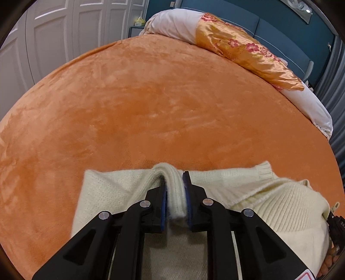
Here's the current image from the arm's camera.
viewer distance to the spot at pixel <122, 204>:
9.7cm
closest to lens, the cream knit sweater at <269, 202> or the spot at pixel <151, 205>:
the spot at pixel <151, 205>
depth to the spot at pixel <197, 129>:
18.8cm
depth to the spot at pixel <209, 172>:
13.6cm
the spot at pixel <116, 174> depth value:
11.4cm
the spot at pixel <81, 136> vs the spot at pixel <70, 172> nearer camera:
the spot at pixel <70, 172>
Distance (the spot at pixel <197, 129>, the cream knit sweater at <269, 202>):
14.7cm
